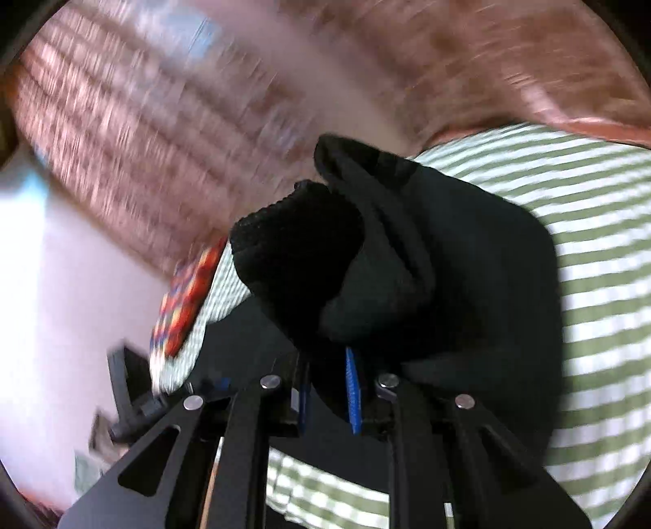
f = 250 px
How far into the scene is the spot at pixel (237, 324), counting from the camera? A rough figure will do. 0.47 metres
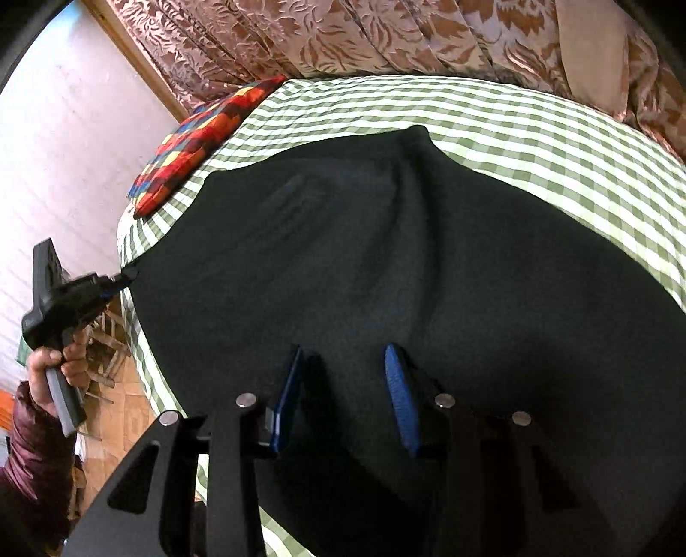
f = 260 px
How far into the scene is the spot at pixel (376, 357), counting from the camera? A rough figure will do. 0.12 metres
